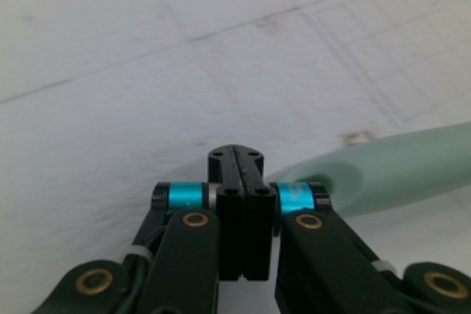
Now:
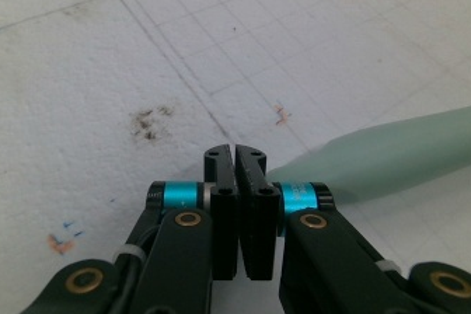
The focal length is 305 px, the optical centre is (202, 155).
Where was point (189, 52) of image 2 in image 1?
[377, 76]
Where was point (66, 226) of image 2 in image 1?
hidden
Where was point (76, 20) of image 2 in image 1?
[268, 34]
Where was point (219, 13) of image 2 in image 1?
[396, 37]
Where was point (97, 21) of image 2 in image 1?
[288, 37]
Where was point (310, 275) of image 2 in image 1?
on the gripper
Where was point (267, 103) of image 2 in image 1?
hidden
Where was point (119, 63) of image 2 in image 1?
[316, 82]
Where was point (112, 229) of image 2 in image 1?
hidden
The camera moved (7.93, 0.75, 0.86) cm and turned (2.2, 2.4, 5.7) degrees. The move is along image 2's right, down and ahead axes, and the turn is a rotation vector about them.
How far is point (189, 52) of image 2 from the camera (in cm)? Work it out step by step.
Match in image 1: (377, 76)
Lens distortion: small
Corrected for the turn = (377, 76) rotated by (-2.2, -2.4, -5.7) degrees = (351, 74)
Parallax in x = 351 - 189 = 162 px
Pixels from centre = 351 - 202 = 149 px
Depth = (focal length × move right - pixels from centre × move ahead) / parallax = (305 × 7.93 - 149 × 0.86) / 162 = (2418.65 - 128.14) / 162 = 2290.51 / 162 = 14.1 cm
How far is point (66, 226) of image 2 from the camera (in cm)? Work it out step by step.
Match in image 1: hidden, so can't triangulate
Estimated depth ≈ 10.0 cm
